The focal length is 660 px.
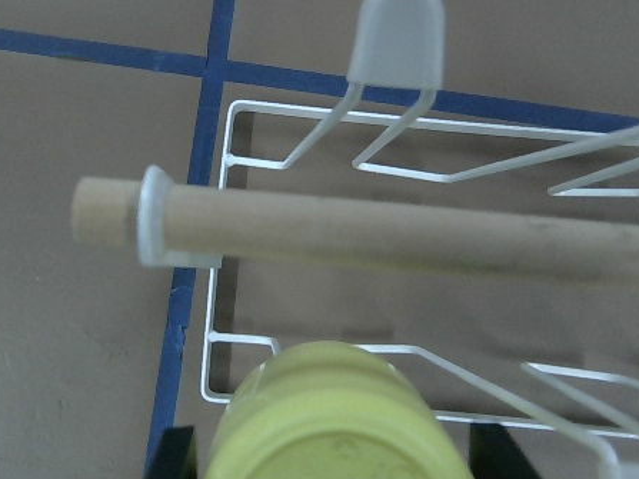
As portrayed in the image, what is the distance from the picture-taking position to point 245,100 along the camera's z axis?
0.291m

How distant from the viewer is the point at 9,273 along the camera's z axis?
293 mm

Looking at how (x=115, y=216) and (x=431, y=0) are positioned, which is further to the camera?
(x=431, y=0)

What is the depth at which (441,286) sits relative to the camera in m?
0.301

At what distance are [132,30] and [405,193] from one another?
147mm

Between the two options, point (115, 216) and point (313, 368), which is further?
point (313, 368)

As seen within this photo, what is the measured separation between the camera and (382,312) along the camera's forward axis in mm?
299

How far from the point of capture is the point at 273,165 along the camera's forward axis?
0.297 meters

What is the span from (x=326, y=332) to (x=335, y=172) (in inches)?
2.83

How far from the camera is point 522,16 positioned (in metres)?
0.310

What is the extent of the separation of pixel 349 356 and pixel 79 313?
164mm

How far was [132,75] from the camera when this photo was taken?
30.0 cm

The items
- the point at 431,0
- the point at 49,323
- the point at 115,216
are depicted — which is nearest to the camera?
the point at 115,216

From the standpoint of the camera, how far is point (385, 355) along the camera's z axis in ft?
0.977

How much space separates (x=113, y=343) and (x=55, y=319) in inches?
1.13

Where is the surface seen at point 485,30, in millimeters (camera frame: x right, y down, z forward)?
(76, -97, 309)

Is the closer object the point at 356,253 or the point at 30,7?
the point at 356,253

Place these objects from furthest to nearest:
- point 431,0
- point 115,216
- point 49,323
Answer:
point 49,323 → point 431,0 → point 115,216

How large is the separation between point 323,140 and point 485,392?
5.21 inches

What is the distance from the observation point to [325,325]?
0.977 feet

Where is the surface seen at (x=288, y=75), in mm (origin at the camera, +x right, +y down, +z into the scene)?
(-14, -76, 303)

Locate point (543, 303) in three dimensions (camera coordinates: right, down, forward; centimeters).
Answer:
(10.0, 2.8, 30.3)

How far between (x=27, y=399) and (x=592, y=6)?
1.026 feet
